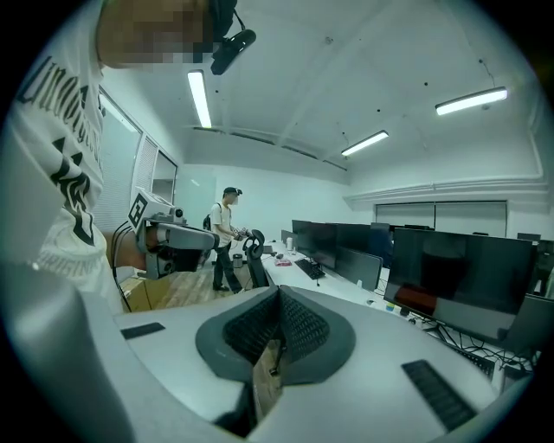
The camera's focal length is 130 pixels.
Query: How far does the camera sit from the point at <387, 174> in meters? Number only.
Result: 2.99
Query: How far does the camera sit from the point at <396, 267> in meters? Number only.
Result: 0.47
Query: How far does the camera sit from the point at <301, 161> in meters? Number only.
Result: 3.73
Query: How far does the camera sit from the point at <219, 229> in meters? Number only.
Result: 1.70
Query: How far does the camera sit from the point at <305, 189> in meters? Number only.
Result: 3.70
Query: How far does the camera sit from the point at <335, 279> in meters? Number only.
Result: 1.02
